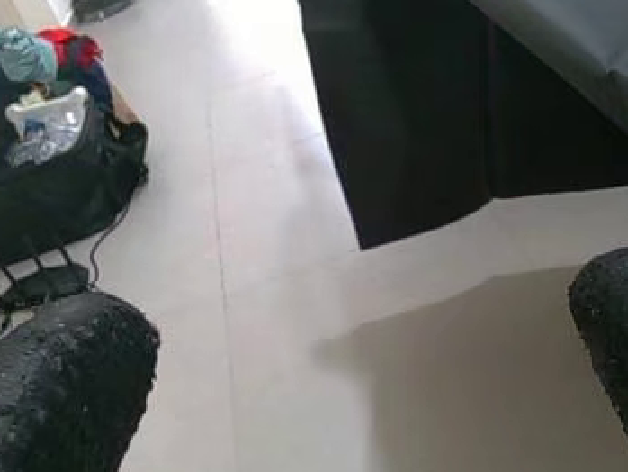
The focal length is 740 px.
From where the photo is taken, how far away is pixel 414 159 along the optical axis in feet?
2.75

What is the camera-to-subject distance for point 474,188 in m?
0.86

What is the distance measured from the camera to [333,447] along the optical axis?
0.96 meters

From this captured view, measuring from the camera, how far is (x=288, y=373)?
3.612ft

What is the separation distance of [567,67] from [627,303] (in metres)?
0.22

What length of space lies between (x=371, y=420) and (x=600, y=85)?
2.555 feet

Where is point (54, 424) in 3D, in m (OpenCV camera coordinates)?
(-0.025, 0.019, 0.072)

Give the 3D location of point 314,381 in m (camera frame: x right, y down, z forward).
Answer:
(0.002, 0.214, 1.073)

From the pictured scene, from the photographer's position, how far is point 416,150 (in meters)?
0.83

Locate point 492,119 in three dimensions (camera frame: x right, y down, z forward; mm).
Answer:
(190, -122, 773)

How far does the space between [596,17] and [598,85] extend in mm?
41

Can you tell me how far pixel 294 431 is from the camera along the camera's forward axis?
3.302ft

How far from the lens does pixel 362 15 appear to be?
720mm

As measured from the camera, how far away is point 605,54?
264 millimetres

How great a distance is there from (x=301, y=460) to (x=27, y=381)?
0.94 m

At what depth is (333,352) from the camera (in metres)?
1.10
